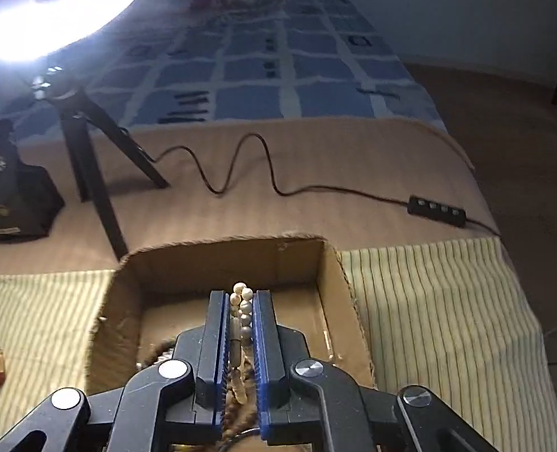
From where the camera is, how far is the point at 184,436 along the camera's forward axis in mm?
65

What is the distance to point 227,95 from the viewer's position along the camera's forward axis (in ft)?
1.911

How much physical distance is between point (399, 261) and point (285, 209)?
0.437 feet

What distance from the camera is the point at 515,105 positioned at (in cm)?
121.4

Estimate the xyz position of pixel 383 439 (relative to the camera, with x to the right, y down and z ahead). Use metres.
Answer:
(0.025, 0.049, 0.067)

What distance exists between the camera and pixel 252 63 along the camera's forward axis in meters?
0.688

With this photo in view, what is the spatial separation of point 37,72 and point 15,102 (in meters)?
0.678

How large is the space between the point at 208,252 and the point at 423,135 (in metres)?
0.368

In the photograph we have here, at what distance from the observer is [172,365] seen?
0.256 ft

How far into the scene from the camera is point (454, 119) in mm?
1121

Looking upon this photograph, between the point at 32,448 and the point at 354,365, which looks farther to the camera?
the point at 354,365

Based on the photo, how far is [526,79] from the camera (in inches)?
55.48

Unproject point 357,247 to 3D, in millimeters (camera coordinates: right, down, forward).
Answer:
(77, 21, 337)

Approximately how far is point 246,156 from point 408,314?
276 mm

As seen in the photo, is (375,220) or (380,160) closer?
(375,220)

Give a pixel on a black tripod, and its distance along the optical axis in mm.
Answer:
(95,175), 297 mm

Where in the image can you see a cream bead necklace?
(240, 293)

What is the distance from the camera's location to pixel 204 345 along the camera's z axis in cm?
8.9

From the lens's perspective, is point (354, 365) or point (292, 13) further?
point (292, 13)
